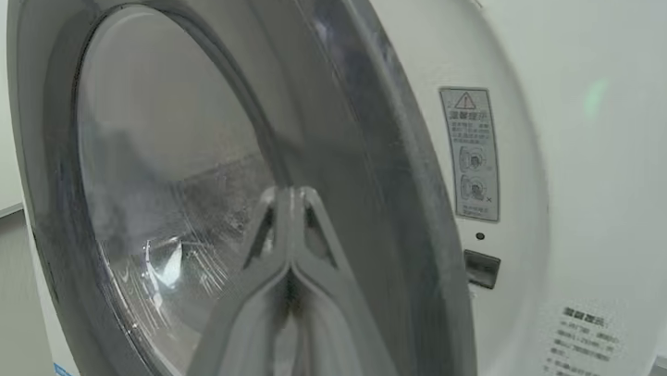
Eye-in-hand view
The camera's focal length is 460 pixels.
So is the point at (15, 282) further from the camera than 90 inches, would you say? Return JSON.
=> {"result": false}
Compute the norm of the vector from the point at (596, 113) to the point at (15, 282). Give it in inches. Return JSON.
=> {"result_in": 45.5}
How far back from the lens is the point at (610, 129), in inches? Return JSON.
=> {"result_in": 8.8}
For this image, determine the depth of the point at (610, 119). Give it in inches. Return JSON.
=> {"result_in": 8.8}
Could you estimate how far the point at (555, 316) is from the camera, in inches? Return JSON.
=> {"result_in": 10.6}
